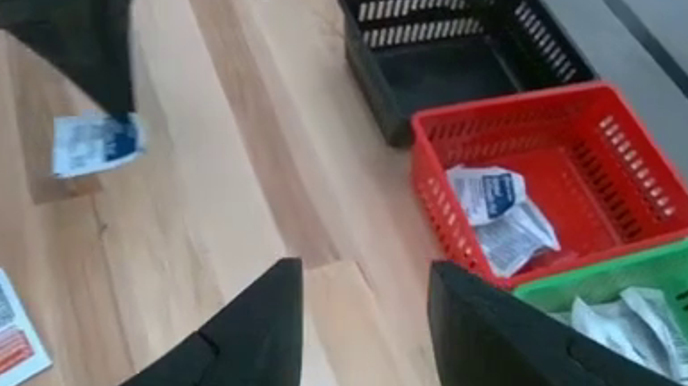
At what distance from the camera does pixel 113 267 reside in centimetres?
31.6

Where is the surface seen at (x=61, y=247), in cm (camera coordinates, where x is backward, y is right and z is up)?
(-31.5, -15.8, -3.0)

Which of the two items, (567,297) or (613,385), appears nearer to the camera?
(613,385)

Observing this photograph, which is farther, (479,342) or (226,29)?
(226,29)

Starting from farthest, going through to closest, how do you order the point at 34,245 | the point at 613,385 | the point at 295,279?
the point at 34,245 → the point at 295,279 → the point at 613,385

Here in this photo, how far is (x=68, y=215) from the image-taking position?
1.068 feet

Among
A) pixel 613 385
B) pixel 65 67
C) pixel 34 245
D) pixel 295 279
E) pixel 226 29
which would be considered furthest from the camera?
pixel 226 29

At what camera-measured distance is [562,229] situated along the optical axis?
38.9 cm

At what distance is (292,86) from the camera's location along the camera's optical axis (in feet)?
1.34

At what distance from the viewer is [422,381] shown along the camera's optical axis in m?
0.32

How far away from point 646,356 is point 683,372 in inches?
0.78

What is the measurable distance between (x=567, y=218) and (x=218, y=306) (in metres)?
0.23

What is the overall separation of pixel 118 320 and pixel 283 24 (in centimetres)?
25.2

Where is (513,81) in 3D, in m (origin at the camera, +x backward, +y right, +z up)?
(-0.455, 0.131, 0.087)

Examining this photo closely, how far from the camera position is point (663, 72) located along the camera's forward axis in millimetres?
1947

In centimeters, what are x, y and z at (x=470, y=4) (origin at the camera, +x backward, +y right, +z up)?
(-44.6, 9.6, 14.4)

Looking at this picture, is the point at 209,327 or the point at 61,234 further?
the point at 61,234

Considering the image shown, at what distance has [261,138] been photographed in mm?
381

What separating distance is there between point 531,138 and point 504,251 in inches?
3.93

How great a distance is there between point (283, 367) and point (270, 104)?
13.07 inches

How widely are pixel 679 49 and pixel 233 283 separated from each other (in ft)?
7.09

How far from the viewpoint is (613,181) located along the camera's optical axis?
39.7 centimetres

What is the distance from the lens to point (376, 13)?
413mm
